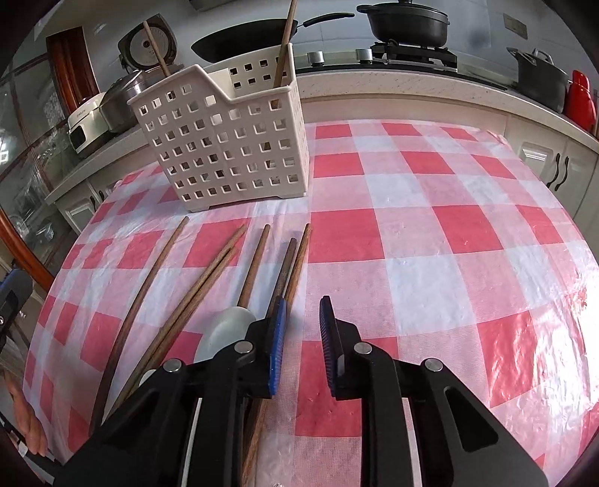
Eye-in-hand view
[request] The white spoon located at (228, 330) and point (152, 309): how much farther off is the second one?
[reply] 3.9cm
[request] What's the distance from my viewpoint to point (421, 166)?
[reply] 23.2cm
[request] Let me know the depth of the white lattice basket located at (228, 139).
[reply] 17.5cm
[request] Distance between point (334, 283) and the white lattice basket located at (228, 139) please
[reply] 14.5cm
[request] I'd like the distance from the camera to point (461, 250).
[reply] 14.8cm
[request] What distance is point (160, 252) from the camera at?
[reply] 20.7cm
